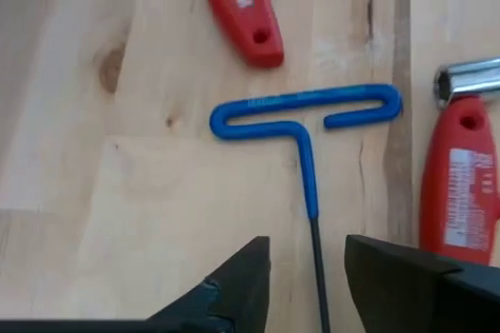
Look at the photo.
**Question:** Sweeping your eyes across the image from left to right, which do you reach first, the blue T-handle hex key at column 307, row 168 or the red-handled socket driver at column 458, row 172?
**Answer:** the blue T-handle hex key

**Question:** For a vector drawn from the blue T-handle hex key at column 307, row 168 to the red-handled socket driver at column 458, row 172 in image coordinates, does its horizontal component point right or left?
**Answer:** right

